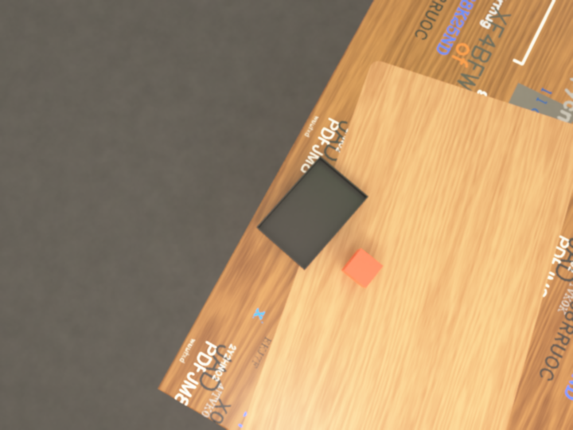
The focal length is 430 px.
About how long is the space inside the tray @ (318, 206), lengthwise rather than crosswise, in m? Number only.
0.125

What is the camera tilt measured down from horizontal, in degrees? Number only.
82

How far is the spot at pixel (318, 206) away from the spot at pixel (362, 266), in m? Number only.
0.101

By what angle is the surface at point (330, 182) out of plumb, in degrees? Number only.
90

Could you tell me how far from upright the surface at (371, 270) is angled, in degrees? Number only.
90

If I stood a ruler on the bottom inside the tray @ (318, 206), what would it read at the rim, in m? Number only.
0.011

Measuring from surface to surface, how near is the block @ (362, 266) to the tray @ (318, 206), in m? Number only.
0.035

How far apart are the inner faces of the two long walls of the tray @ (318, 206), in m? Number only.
0.081

